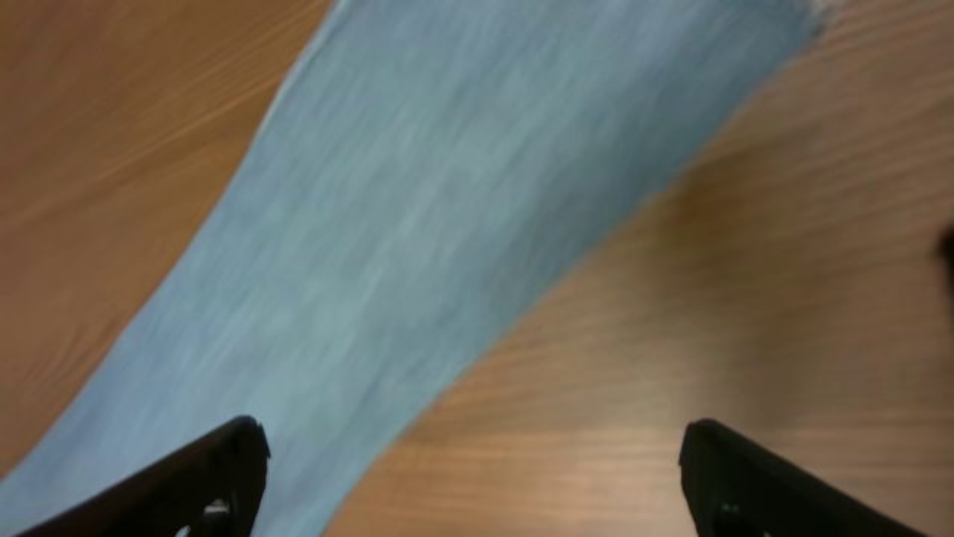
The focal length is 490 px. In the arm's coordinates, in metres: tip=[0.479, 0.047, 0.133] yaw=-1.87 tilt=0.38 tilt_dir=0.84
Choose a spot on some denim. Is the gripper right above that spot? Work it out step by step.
Denim: at (479, 127)
Going straight down, the gripper lands at: (580, 266)
Gap right in the image ≈ -0.050 m
Gap up in the image ≈ 0.061 m
Image right, in the arm's axes = (cos(yaw), sin(yaw)) = (cos(-1.87), sin(-1.87)) = (-0.295, -0.956)
Image up, in the arm's axes = (-sin(yaw), cos(yaw)) = (0.956, -0.295)
Move = gap right × image right + gap up × image up = -0.050 × (-0.295, -0.956) + 0.061 × (0.956, -0.295) = (0.073, 0.030) m
New position = tip + move = (0.479, 0.047) + (0.073, 0.030) = (0.552, 0.077) m
Distance to move = √(0.073² + 0.030²) = 0.079 m
Lined up (within 0.02 m)? 0.079 ≥ 0.02, so no
